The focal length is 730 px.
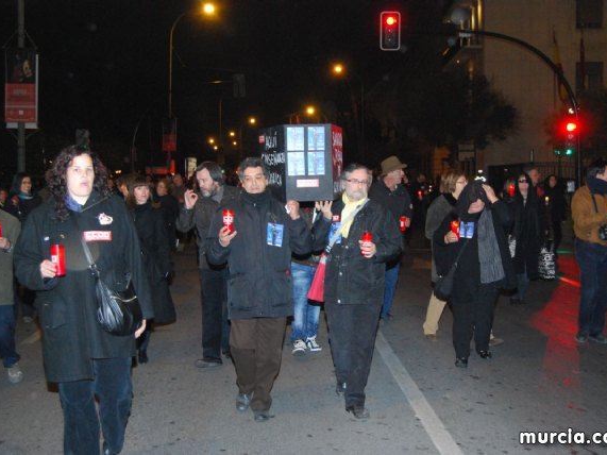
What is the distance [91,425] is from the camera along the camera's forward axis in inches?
168

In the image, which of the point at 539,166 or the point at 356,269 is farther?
the point at 539,166

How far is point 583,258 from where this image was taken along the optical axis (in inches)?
317

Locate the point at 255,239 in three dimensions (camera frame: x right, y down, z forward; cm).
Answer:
(-36, 9, 556)

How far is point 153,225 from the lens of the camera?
730 centimetres

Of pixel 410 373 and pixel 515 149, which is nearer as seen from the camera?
pixel 410 373

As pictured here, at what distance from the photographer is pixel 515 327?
30.3 ft

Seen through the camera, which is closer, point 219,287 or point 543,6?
point 219,287

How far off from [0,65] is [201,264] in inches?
1204

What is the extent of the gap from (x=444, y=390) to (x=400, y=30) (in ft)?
41.8

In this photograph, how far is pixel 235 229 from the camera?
557 centimetres

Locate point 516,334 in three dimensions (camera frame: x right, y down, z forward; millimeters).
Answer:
(2570, 1292, 8865)

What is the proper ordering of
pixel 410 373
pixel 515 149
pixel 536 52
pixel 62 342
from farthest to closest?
pixel 515 149, pixel 536 52, pixel 410 373, pixel 62 342

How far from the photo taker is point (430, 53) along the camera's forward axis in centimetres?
5023

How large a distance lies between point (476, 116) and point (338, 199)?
117ft

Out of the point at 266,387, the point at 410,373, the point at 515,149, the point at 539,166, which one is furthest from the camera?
the point at 515,149

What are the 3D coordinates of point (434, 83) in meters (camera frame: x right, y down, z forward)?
(7.49, -8.26, 42.01)

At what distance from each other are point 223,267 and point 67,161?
2590 millimetres

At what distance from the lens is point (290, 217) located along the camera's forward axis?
5.68m

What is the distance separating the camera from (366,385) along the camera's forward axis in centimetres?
637

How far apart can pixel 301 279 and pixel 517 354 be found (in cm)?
245

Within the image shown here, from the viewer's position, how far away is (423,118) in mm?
42599

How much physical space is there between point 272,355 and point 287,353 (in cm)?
233
